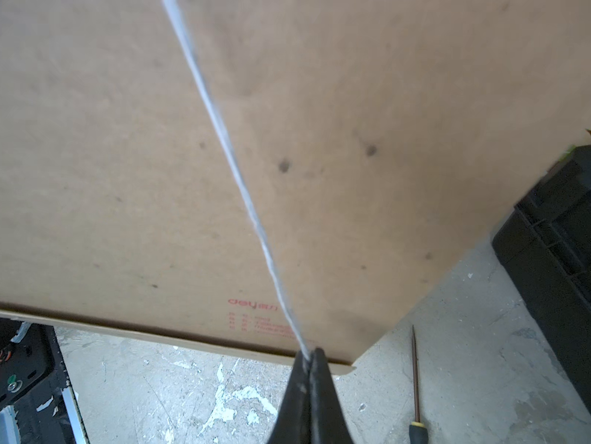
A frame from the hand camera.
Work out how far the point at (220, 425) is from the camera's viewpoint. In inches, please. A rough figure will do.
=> 12 in.
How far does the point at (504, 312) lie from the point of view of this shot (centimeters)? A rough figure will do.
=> 32 cm.
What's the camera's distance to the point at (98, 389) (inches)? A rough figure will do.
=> 13 in.
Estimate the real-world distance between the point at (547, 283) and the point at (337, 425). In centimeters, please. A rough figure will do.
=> 35 cm.
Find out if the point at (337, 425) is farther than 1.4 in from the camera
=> Yes.
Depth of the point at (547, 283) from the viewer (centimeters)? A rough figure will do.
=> 27 cm.
